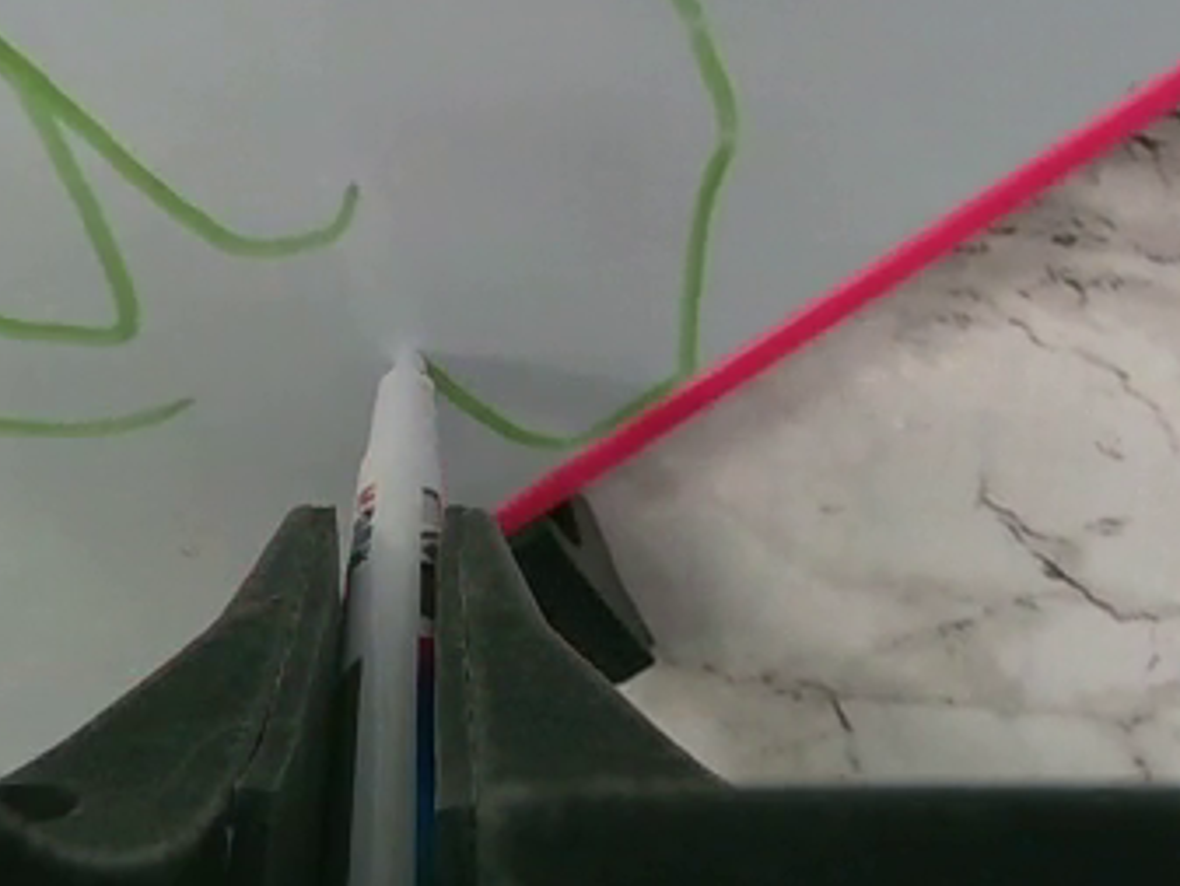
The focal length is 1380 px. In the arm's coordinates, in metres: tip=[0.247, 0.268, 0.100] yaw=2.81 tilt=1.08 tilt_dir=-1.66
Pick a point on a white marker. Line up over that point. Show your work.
White marker: at (397, 492)
Where the gripper would land: (597, 551)
Offset right in the image: about 0.001 m
Offset up in the image: about 0.006 m
Image right, in the arm's axes = (cos(yaw), sin(yaw)) = (cos(2.81), sin(2.81)) = (-0.946, 0.326)
Image up, in the arm's axes = (-sin(yaw), cos(yaw)) = (-0.326, -0.946)
Move = offset right * image right + offset up * image up = 0.001 * (-0.946, 0.326) + 0.006 * (-0.326, -0.946) = (-0.003, -0.005) m
Target = tip + move = (0.247, 0.268) + (-0.003, -0.005) = (0.244, 0.263) m
Distance to move = sqrt((-0.003)^2 + (-0.005)^2) = 0.006 m
Lined up already (within 0.02 m)? 0.006 < 0.02, so yes
